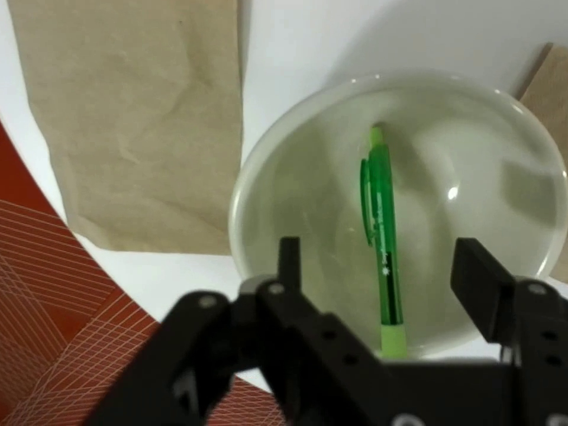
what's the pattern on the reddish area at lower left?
thin, light crisscrossing lines
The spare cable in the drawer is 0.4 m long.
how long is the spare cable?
The spare cable is 0.4 m long.
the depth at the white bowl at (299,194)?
Approximately 0.206 metres.
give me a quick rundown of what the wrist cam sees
A green pen is lying in a white bowl, with the black gripper fingers in front of it. The bowl sits on a white surface with brown paper pieces to the left and right. There's a reddish patterned area at the lower left.
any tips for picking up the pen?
Grip it across the middle of the barrel and lift straight up so you don't hit the bowl's rim.
